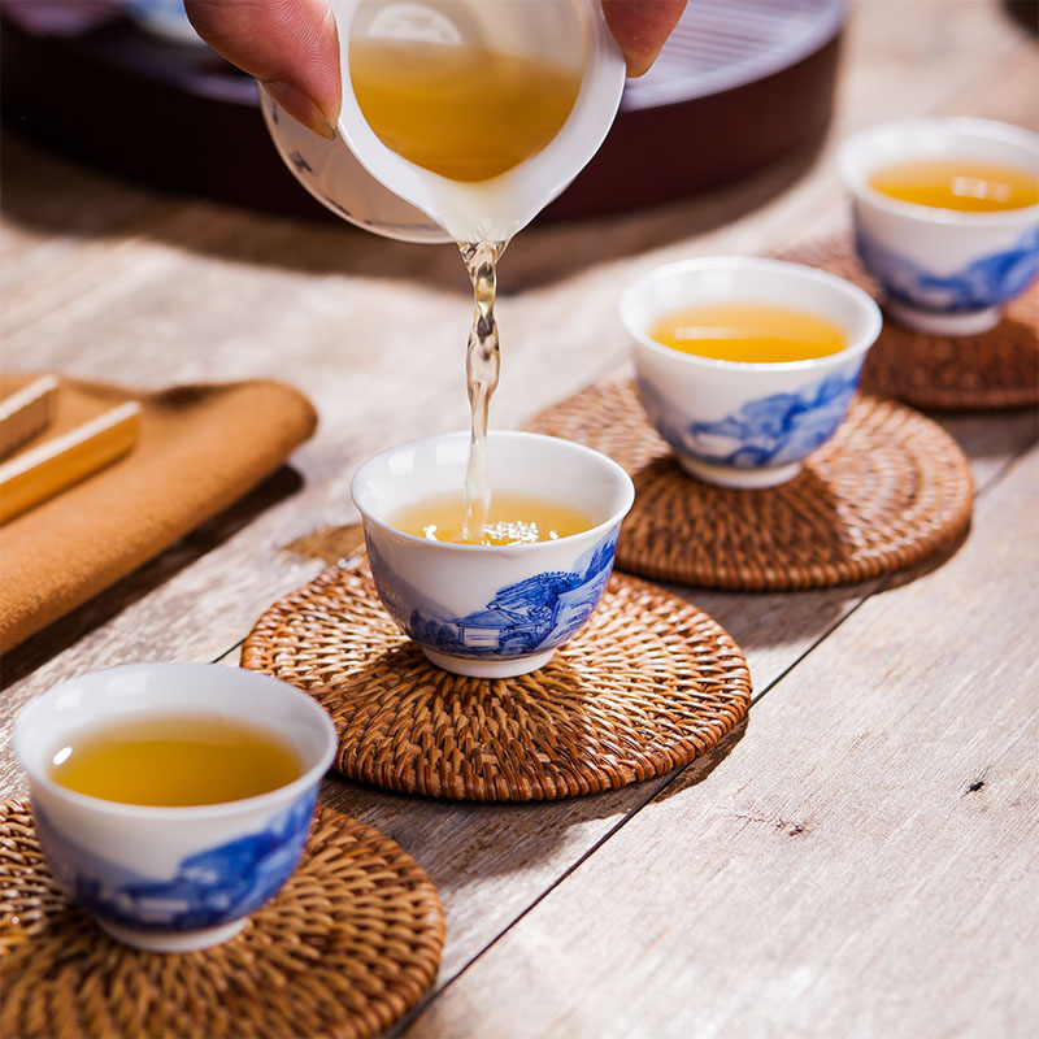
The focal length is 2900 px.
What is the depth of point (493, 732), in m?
0.62
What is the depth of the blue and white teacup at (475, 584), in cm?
61.1
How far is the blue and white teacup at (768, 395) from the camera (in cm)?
69.0
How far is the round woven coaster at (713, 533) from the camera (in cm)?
69.9
